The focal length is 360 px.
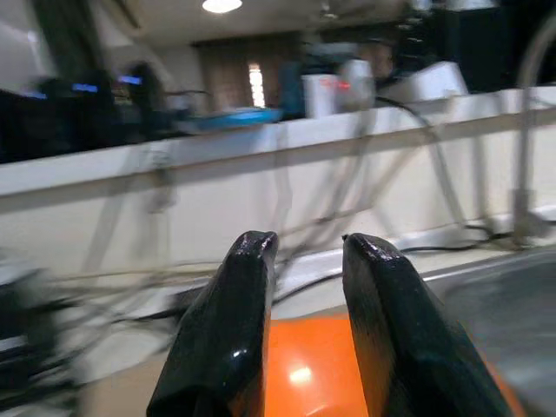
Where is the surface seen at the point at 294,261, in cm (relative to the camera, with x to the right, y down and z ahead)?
(2.3, 7.6, 54.8)

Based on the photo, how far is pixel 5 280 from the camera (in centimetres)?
40.5

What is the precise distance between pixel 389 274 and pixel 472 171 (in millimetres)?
598

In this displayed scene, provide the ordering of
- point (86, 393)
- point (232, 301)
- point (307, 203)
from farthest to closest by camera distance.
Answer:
point (307, 203) > point (86, 393) > point (232, 301)

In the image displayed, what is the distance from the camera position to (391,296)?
6.8 cm

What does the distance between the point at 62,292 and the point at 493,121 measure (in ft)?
2.315

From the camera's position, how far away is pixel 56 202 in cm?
47.9

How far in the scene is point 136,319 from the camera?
1.545 feet

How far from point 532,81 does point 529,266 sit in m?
0.262

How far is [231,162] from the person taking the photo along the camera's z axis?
50.8 centimetres

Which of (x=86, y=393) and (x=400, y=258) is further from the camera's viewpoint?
(x=86, y=393)

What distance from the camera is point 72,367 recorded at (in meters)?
0.378

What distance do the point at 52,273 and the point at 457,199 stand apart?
0.635 meters

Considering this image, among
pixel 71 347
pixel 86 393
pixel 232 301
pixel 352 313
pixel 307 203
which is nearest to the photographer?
pixel 232 301

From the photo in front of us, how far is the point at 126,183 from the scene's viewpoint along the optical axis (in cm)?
48.4

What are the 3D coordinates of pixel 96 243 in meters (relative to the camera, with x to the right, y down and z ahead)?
(-0.259, 0.044, 0.496)

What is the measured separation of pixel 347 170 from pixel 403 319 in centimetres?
49.3

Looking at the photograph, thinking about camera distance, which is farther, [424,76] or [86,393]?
[424,76]

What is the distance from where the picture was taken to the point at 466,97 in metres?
0.532

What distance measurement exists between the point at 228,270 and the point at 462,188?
60.6 centimetres

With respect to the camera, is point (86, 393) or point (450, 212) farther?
point (450, 212)

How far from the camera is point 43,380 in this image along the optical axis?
1.184 feet

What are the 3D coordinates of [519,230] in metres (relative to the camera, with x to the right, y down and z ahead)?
(0.354, 0.027, 0.515)
